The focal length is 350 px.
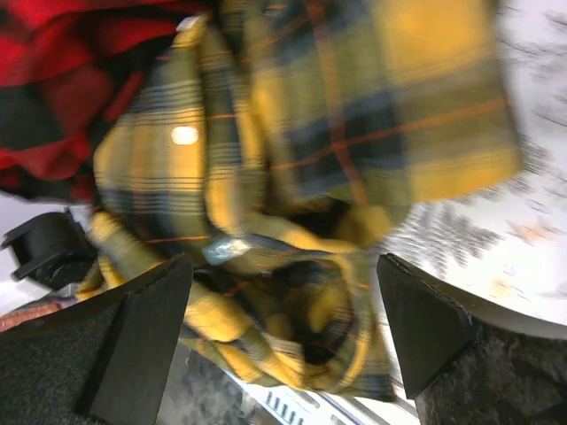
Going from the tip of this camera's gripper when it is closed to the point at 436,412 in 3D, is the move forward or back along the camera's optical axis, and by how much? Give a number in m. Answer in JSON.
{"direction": "back", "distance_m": 0.055}

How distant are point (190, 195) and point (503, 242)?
214 millimetres

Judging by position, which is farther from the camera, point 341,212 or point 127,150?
point 341,212

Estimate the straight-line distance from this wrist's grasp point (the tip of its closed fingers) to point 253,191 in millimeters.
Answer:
91

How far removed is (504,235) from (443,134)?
8.5cm

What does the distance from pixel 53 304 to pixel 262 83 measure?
699mm

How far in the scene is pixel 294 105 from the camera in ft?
0.805

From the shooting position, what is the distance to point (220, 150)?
0.245 m

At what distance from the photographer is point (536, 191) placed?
0.213m

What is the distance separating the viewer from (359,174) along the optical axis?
8.79 inches

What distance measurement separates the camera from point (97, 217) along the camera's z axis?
0.246 m

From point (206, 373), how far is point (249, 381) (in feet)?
0.476

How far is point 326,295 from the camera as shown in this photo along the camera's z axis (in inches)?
12.32

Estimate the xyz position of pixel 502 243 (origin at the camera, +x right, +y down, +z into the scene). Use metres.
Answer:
(0.143, 0.018, 0.228)

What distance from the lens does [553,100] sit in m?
0.203

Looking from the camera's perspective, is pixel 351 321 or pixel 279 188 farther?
pixel 351 321

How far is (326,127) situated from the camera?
226mm

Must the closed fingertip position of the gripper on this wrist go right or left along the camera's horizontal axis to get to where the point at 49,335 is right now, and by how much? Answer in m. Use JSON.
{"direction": "left", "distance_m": 0.044}

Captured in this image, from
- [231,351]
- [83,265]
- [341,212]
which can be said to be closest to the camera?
[341,212]

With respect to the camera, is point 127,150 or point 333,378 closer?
point 127,150

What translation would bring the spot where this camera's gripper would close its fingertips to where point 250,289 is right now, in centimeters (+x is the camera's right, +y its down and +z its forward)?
(-2.9, 4.1, 13.2)

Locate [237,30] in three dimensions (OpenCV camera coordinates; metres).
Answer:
(-0.040, -0.152, 0.280)

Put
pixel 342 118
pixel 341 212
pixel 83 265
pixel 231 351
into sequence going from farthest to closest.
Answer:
1. pixel 83 265
2. pixel 231 351
3. pixel 341 212
4. pixel 342 118

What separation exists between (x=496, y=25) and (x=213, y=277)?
255 mm

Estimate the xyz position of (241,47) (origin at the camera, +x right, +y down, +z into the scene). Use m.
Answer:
(-0.037, -0.138, 0.280)

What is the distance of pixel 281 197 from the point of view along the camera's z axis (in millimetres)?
246

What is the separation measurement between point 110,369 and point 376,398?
0.253 metres
